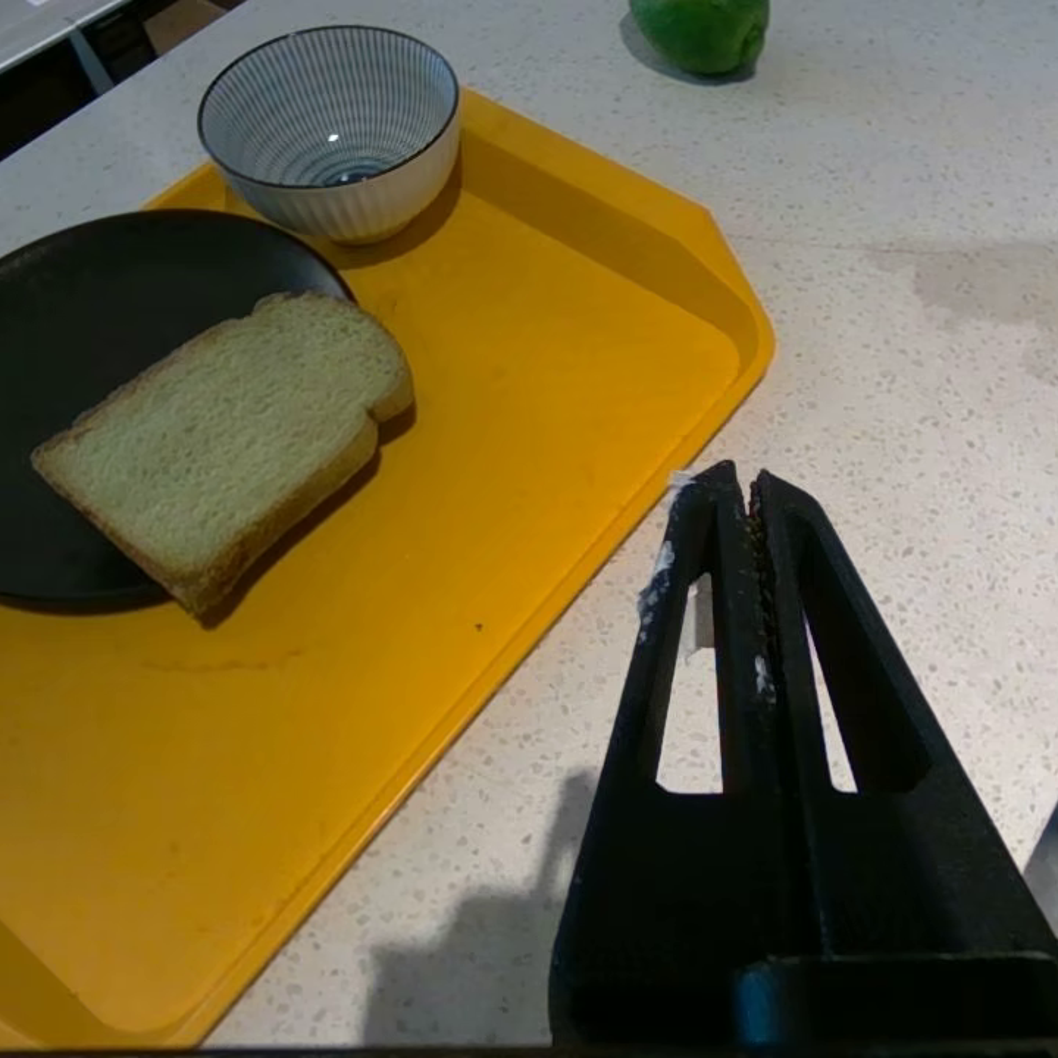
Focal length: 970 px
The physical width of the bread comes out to 134mm.
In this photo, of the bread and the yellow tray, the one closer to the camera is the bread.
